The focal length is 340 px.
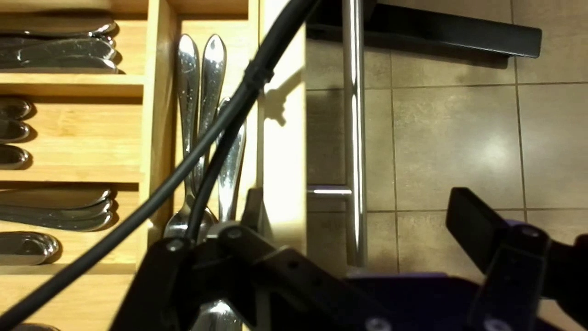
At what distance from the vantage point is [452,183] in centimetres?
93.0

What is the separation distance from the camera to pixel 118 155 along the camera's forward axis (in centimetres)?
23.4

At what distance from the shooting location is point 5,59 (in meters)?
0.234

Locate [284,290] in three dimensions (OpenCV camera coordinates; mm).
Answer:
(-3, 31, 85)

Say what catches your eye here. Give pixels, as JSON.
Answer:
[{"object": "wooden cutlery tray", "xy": [158, 92]}, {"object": "silver bar handle", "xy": [356, 115]}, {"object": "black cable", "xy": [229, 115]}]

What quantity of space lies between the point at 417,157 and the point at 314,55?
411 millimetres

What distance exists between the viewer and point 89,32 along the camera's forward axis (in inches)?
9.28

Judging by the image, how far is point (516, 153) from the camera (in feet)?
3.056

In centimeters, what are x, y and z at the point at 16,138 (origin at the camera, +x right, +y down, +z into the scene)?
(-19.3, -1.9, 23.3)

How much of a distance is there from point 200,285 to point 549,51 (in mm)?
1178

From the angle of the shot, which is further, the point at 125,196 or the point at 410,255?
the point at 410,255

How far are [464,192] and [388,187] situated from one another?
2.646 feet

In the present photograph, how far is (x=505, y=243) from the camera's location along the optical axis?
4.44 inches

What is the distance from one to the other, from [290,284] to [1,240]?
0.244 m

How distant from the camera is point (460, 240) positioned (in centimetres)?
15.0

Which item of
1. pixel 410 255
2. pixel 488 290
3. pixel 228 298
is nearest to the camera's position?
pixel 488 290

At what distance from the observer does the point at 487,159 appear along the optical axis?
933 mm

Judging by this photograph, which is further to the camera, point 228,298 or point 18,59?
point 18,59
